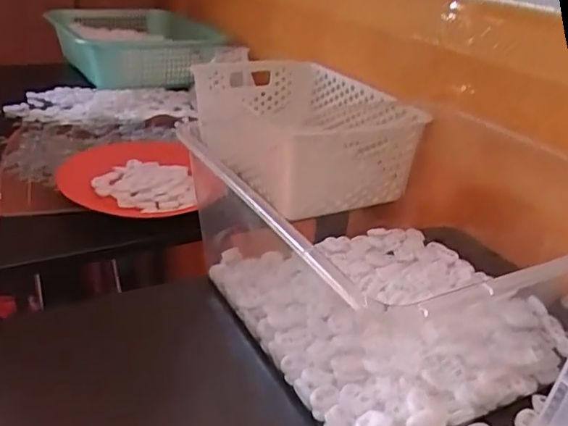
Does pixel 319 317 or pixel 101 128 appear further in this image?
pixel 101 128

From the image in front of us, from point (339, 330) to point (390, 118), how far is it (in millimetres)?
379

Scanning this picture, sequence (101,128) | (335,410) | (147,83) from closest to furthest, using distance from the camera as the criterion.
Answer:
(335,410)
(101,128)
(147,83)

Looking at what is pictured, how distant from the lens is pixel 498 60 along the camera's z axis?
633 mm

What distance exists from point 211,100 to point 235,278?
44.6 centimetres

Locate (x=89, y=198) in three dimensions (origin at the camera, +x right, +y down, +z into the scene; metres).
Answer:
(-0.224, -0.017, 0.653)

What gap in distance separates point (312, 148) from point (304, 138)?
0.016 metres

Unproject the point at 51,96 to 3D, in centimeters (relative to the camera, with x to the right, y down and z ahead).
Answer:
(-41.0, -20.5, 100.1)

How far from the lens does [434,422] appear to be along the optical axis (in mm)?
365

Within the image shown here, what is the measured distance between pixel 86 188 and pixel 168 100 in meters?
0.422

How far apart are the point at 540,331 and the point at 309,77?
57.1 centimetres

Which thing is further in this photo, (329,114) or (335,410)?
(329,114)

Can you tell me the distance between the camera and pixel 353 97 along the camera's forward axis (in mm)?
829

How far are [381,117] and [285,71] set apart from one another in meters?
0.209

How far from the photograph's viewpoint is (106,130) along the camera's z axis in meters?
0.858

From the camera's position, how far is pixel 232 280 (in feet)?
1.658

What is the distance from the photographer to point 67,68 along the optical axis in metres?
1.087

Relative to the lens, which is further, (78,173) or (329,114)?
(329,114)

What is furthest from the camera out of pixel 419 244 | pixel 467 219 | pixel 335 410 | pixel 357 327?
pixel 467 219

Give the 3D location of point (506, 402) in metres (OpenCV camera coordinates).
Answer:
(0.160, 0.137, 0.410)

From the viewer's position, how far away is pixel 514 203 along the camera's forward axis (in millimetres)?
758

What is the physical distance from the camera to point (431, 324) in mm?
449

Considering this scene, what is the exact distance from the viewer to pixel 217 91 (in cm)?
86.6
